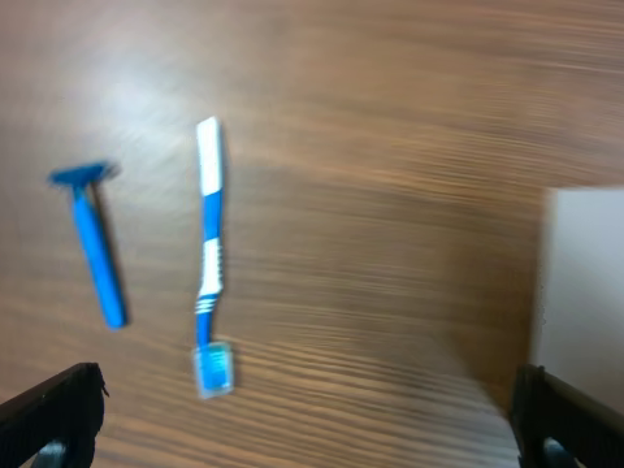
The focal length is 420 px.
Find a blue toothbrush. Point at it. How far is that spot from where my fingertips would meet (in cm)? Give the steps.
Where the fingertips would meet: pixel (304, 384), depth ≈ 9.5 cm
Blue toothbrush: pixel (211, 355), depth ≈ 29.1 cm
Ahead = object depth − fingertip depth = 29.1 − 9.5 = 19.6 cm
Right of the fingertips ≈ -6.7 cm
Down from the fingertips ≈ 4.9 cm
Total distance = √(ahead² + right² + down²) = √(19.6² + (-6.7)² + 4.9²) = 21.3 cm
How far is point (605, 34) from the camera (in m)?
0.279
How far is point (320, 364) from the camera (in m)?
0.299
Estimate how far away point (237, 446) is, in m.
0.305
